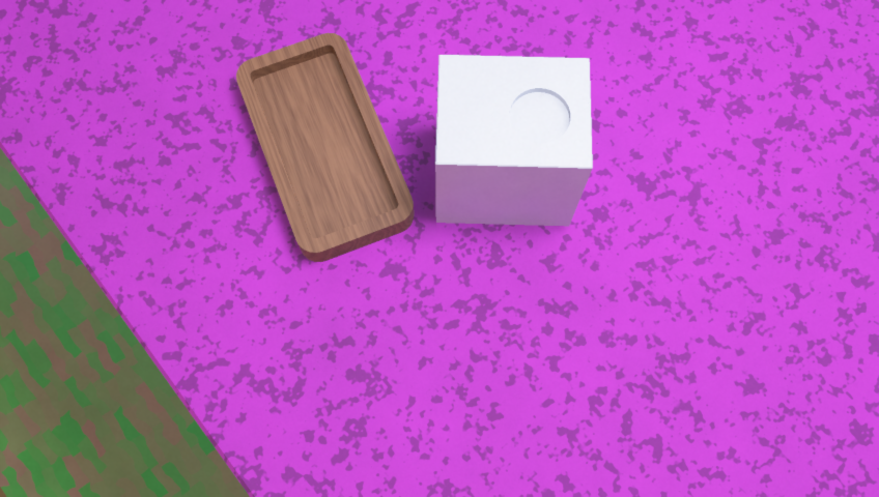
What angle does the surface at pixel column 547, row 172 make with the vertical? About 1°.
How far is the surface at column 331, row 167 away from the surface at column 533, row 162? About 116 mm.
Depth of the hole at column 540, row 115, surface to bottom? About 4 mm.
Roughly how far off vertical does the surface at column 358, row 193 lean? About 90°.
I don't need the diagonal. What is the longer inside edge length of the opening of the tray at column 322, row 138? About 96 mm.
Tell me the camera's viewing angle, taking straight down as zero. About 18°.
